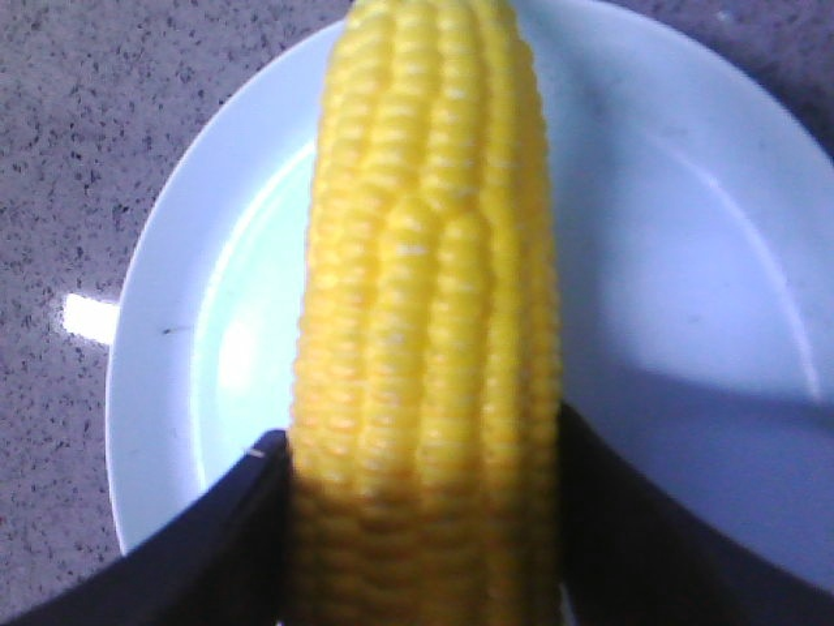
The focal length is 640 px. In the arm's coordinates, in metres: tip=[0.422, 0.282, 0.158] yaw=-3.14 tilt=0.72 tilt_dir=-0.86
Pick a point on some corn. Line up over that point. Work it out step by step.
Corn: pixel (426, 391)
Going straight down, the gripper lands at: (429, 474)
Gap right in the image ≈ 0.014 m
Gap up in the image ≈ 0.014 m
Image right, in the arm's axes = (cos(yaw), sin(yaw)) = (cos(-3.14), sin(-3.14)) = (-1.000, -0.002)
Image up, in the arm's axes = (-sin(yaw), cos(yaw)) = (0.002, -1.000)
Move = gap right · image right + gap up · image up = 0.014 · (-1.000, -0.002) + 0.014 · (0.002, -1.000) = (-0.014, -0.014) m
New position = tip + move = (0.422, 0.282) + (-0.014, -0.014) = (0.408, 0.268) m
Length of the move = √((-0.014)² + (-0.014)²) = 0.01980 m
Lined up before the move (within 0.02 m)? 0.01980 < 0.02, so yes
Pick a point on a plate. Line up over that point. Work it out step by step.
Plate: pixel (693, 196)
Going straight down, the gripper lands at: (429, 474)
Gap right in the image ≈ 0.045 m
Gap up in the image ≈ 0.050 m
Image right, in the arm's axes = (cos(yaw), sin(yaw)) = (cos(-3.14), sin(-3.14)) = (-1.000, -0.002)
Image up, in the arm's axes = (-sin(yaw), cos(yaw)) = (0.002, -1.000)
Move = gap right · image right + gap up · image up = 0.045 · (-1.000, -0.002) + 0.050 · (0.002, -1.000) = (-0.045, -0.050) m
New position = tip + move = (0.422, 0.282) + (-0.045, -0.050) = (0.377, 0.232) m
Length of the move = √((-0.045)² + (-0.050)²) = 0.067 m
Lined up before the move (within 0.02 m)? 0.067 ≥ 0.02, so no
